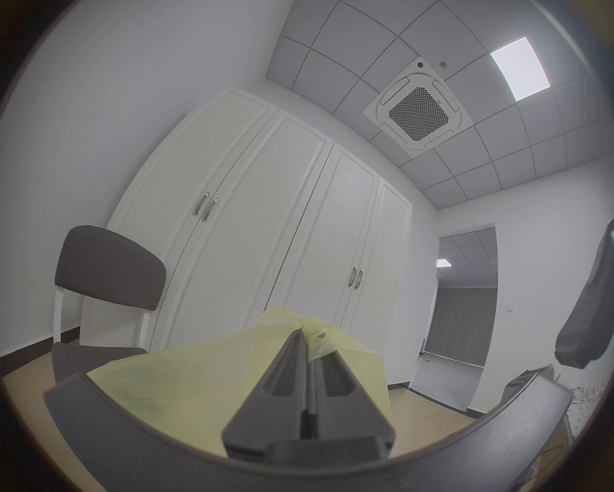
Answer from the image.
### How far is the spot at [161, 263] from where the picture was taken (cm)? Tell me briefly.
The spot at [161, 263] appears at a camera distance of 48.8cm.

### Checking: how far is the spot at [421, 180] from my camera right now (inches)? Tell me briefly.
From the viewpoint of this photo, the spot at [421, 180] is 83.0in away.

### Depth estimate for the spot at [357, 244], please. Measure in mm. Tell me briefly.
Measured from the camera, the spot at [357, 244] is 895mm away.

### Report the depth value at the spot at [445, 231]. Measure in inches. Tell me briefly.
From the viewpoint of this photo, the spot at [445, 231] is 87.6in away.

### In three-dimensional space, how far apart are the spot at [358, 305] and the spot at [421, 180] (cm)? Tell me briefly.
The vector from the spot at [358, 305] to the spot at [421, 180] has a length of 233.5cm.

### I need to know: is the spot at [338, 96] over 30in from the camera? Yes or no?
yes

